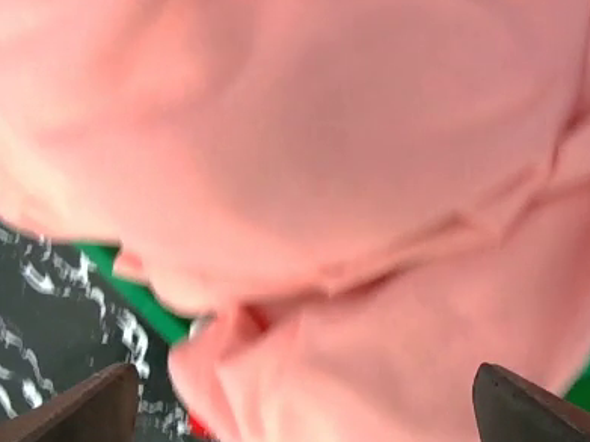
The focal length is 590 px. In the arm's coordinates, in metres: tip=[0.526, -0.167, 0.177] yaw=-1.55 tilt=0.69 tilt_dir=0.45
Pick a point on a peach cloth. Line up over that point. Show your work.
Peach cloth: at (436, 151)
Where the gripper would land: (333, 345)
Error right in the image ≈ 0.026 m
Error up in the image ≈ 0.054 m
Image right, in the arm's axes = (cos(yaw), sin(yaw)) = (cos(-1.55), sin(-1.55)) = (0.021, -1.000)
Image up, in the arm's axes = (-sin(yaw), cos(yaw)) = (1.000, 0.021)
Move = error right × image right + error up × image up = 0.026 × (0.021, -1.000) + 0.054 × (1.000, 0.021) = (0.055, -0.025) m
Goal = tip + move = (0.526, -0.167) + (0.055, -0.025) = (0.581, -0.192) m
Length of the move = √(0.055² + (-0.025)²) = 0.060 m
Already lined up (within 0.02 m)? 0.060 ≥ 0.02, so no
